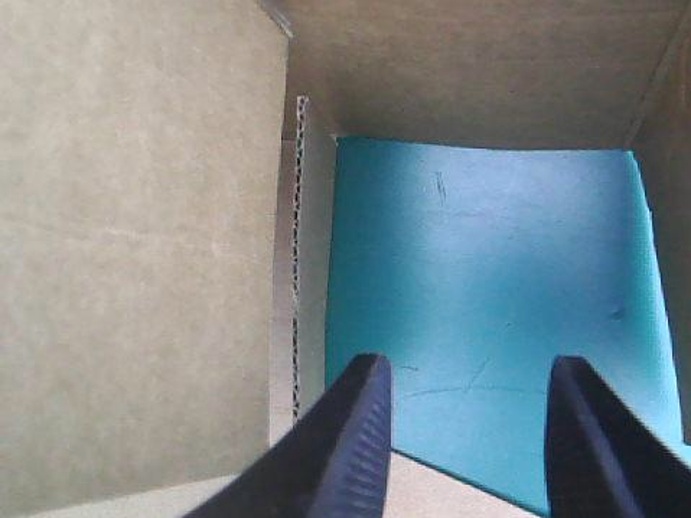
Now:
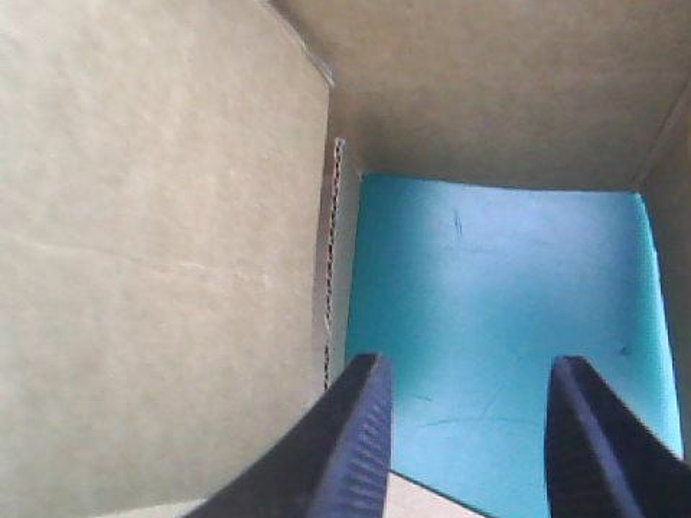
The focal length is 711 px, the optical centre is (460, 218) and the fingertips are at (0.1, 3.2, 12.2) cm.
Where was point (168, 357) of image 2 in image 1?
[89, 336]
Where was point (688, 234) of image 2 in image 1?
[685, 191]
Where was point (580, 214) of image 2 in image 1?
[569, 173]
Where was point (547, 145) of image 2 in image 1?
[530, 99]
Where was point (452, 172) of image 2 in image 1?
[431, 133]
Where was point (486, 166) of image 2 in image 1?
[467, 125]
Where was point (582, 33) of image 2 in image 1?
out of view
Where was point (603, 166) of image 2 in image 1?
[591, 121]
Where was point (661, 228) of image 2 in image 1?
[654, 187]
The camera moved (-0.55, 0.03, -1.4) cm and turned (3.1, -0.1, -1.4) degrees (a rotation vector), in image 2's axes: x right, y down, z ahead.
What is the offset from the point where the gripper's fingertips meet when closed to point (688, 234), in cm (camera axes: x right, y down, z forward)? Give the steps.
In image 1: (685, 191)
Lens distortion: small
Without the rotation = (685, 191) rotated by (-3.1, 0.1, 1.4) degrees = (686, 235)
Parallax in x = 686 − 688 = -2 px, too small to triangulate
Estimated depth ≈ 21.6 cm
Right of the camera = (x − centre x) × depth ÷ focal length = (688 − 460) × 21.6 ÷ 711 = 6.9 cm
Down from the camera = (y − centre y) × depth ÷ focal length = (234 − 218) × 21.6 ÷ 711 = 0.5 cm
From the fingertips = (right, down, depth) − fingertips = (6.9, 0.5, 21.6) − (0.1, 3.2, 12.2) = (6.8, -2.7, 9.4) cm
Between the fingers? no
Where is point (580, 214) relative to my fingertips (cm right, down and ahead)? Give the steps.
In image 1: (569, 173)
Lens distortion: small
Without the rotation = (569, 173) rotated by (-3.1, 0.1, 1.4) degrees = (571, 214)
Parallax in x = 571 − 580 = -9 px, too small to triangulate
Estimated depth ≈ 26.4 cm
Right of the camera = (x − centre x) × depth ÷ focal length = (580 − 460) × 26.4 ÷ 711 = 4.5 cm
Down from the camera = (y − centre y) × depth ÷ focal length = (214 − 218) × 26.4 ÷ 711 = -0.1 cm
From the fingertips = (right, down, depth) − fingertips = (4.5, -0.1, 26.4) − (0.1, 3.2, 12.2) = (4.4, -3.3, 14.2) cm
Between the fingers? no
